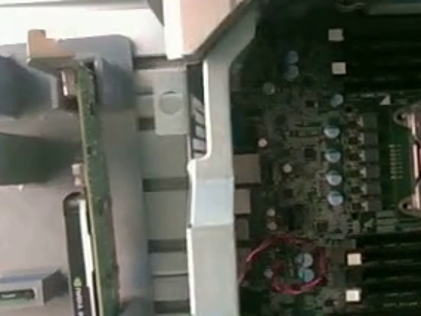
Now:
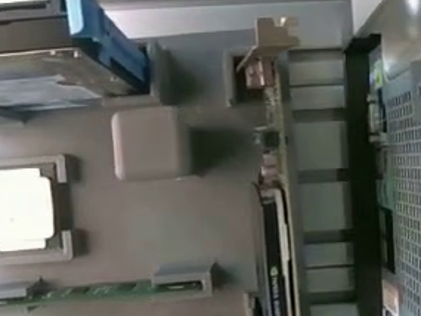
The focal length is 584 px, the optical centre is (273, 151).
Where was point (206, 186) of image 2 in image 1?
[48, 194]
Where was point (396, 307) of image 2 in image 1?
out of view
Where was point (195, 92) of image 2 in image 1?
[37, 100]
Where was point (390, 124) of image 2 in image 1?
hidden
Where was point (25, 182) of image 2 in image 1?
out of view
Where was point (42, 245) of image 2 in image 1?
out of view
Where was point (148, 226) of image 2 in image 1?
out of view
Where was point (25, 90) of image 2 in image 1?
out of view
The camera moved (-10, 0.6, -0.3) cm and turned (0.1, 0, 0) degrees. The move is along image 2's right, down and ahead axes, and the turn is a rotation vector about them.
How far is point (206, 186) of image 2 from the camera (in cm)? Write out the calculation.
Match in image 1: (48, 194)
Lens distortion: small
Without the rotation = (48, 194) rotated by (-0.1, 0, 0) degrees = (48, 195)
Disparity in x = 48 - 206 = -158 px
Pixels from centre = 48 - 273 = -225 px
Depth = (focal length × move right - pixels from centre × move ahead) / disparity = (584 × (-10) - (-225) × (-0.3)) / (-158) = (-5840 - 67.5) / (-158) = -5907.5 / (-158) = 37.4 cm
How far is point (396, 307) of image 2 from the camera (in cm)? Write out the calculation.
Match in image 1: out of view, so can't triangulate
Depth by eye ≈ 32.6 cm
